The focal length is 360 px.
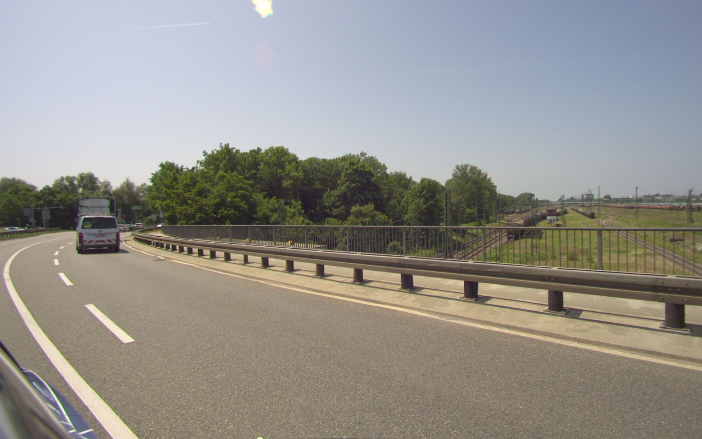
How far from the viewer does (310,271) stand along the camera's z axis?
9856 millimetres

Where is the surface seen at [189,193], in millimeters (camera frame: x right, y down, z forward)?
(-24565, -3826, 57473)

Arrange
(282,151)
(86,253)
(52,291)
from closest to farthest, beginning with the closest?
1. (52,291)
2. (86,253)
3. (282,151)

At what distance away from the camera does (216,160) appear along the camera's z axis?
74.4 metres

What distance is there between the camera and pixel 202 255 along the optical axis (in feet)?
48.9

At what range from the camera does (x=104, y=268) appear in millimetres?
12644

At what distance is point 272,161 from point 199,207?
27759 mm

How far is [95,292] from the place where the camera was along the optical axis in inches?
312

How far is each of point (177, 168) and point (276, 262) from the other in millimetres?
70220

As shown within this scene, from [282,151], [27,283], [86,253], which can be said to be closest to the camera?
[27,283]

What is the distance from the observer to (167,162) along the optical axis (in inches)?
2950

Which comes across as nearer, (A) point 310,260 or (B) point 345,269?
(A) point 310,260

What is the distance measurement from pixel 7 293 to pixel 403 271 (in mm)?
8600

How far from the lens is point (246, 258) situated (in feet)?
39.2

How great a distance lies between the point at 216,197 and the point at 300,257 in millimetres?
49093

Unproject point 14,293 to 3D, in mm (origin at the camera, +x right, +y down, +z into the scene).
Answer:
(-7308, 1600, 8039)

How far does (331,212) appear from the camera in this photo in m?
78.5

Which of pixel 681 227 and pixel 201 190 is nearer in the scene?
pixel 681 227

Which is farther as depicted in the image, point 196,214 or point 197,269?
point 196,214

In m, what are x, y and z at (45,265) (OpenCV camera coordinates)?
(-11.17, 1.71, 13.56)

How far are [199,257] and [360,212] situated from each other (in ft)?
154

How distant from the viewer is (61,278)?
33.8ft

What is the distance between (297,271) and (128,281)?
14.4ft
